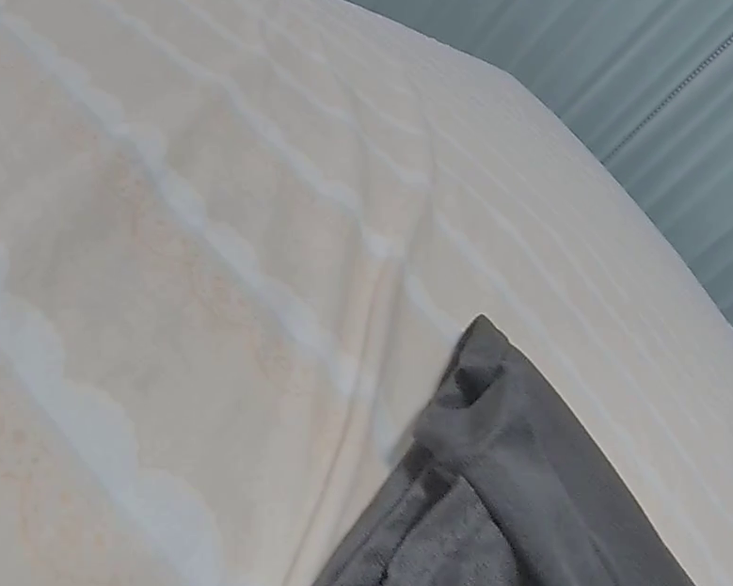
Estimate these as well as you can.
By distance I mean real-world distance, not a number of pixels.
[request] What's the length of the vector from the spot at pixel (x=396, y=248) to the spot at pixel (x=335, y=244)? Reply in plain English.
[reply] A straight line from the spot at pixel (x=396, y=248) to the spot at pixel (x=335, y=244) would be 38 millimetres long.
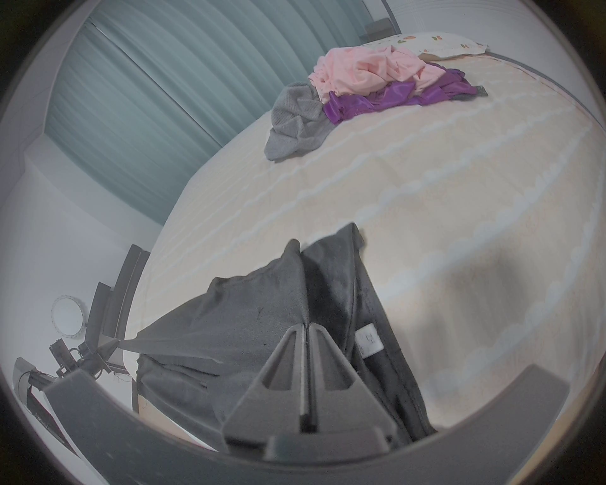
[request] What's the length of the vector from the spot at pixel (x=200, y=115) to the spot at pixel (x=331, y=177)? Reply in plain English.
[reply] A straight line from the spot at pixel (x=200, y=115) to the spot at pixel (x=331, y=177) would be 1582 millimetres long.
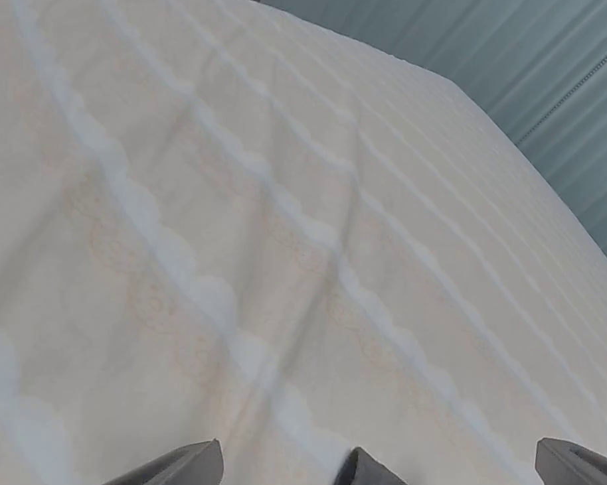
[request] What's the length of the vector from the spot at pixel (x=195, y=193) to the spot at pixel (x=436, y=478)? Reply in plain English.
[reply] A straight line from the spot at pixel (x=195, y=193) to the spot at pixel (x=436, y=478) would be 180 millimetres long.
